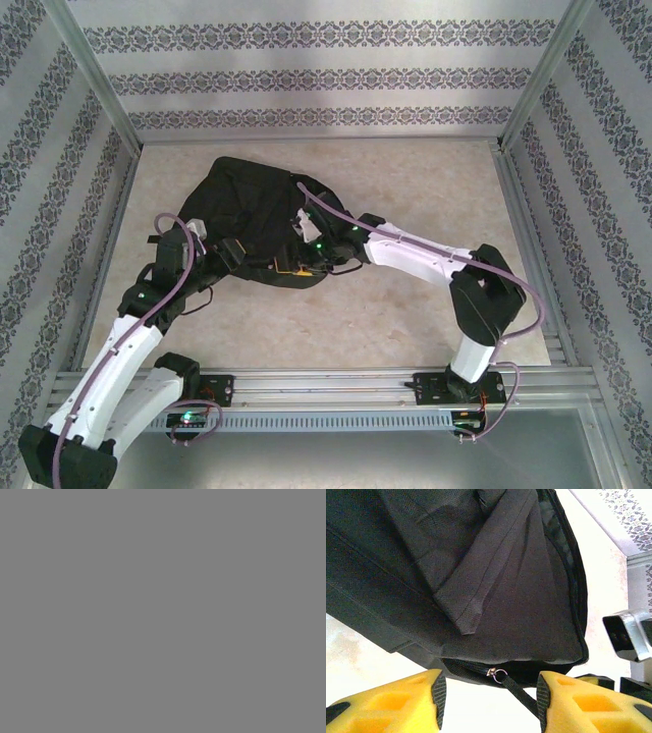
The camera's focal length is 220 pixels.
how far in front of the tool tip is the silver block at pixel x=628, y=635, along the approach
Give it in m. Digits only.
0.08
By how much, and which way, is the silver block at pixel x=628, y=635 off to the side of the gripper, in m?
0.12 to the right
